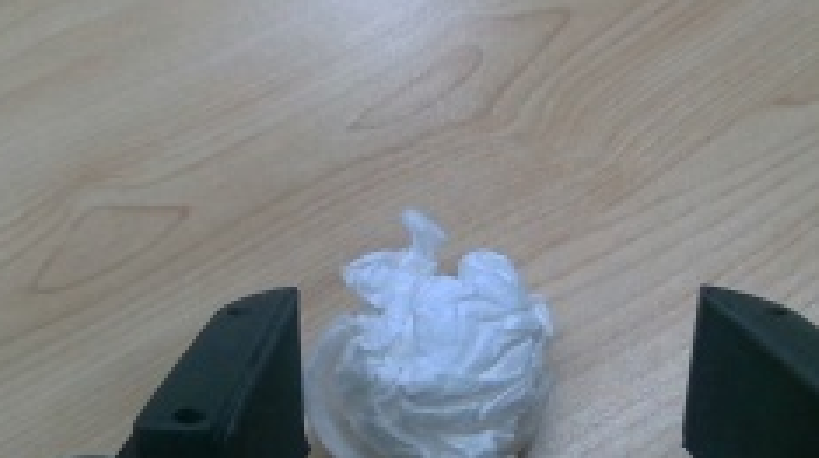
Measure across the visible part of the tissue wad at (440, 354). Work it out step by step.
Real span ≈ 3.2 cm
Endpoints: (332, 456), (521, 280)
Span in pixels = √((521 - 332)² + (456 - 280)²) = 258 px
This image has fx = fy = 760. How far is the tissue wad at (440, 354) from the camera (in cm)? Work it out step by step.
Depth = focal length · real span / span in pixels = 760 · 3.2 / 258 = 9.4 cm
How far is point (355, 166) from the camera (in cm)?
15.5
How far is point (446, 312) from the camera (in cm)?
8.8
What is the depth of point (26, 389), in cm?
12.9
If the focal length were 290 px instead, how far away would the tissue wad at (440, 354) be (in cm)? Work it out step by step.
Depth = focal length · real span / span in pixels = 290 · 3.2 / 258 = 3.6 cm
